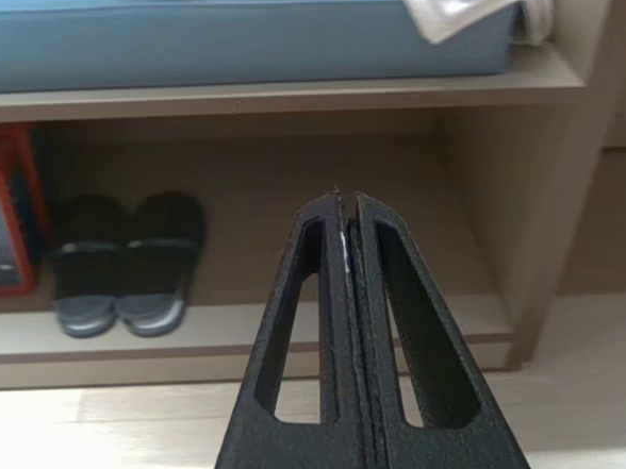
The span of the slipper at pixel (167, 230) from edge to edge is 9.5 cm.
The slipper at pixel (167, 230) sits 101.3 cm from the camera.
